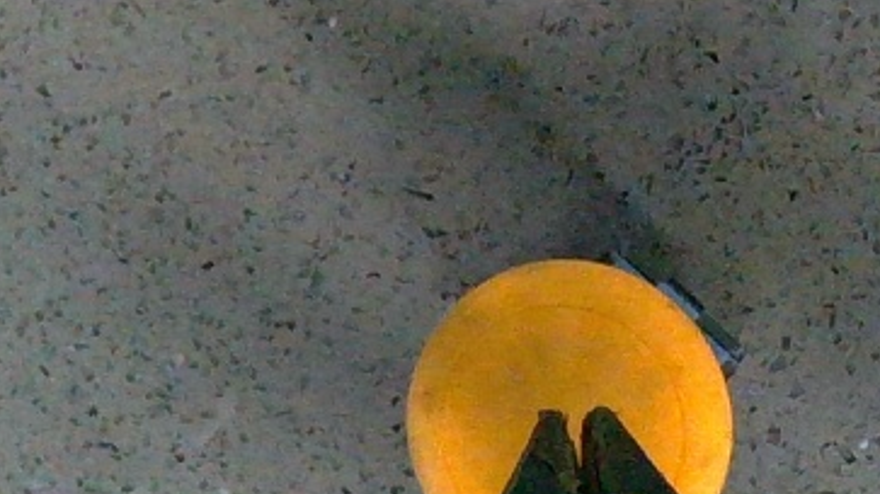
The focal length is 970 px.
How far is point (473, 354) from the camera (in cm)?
11.0
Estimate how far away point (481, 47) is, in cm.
18.5
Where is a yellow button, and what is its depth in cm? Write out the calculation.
Pixel: (566, 337)
Edges: (408, 417), (723, 378)
Size in pixels = sqrt((723 - 408)^2 + (417 - 378)^2) = 317 px
Physical size ≈ 3.6 cm
Depth = focal length * physical size / size in pixels = 970 * 3.6 / 317 = 11.0 cm
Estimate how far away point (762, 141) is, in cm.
17.3
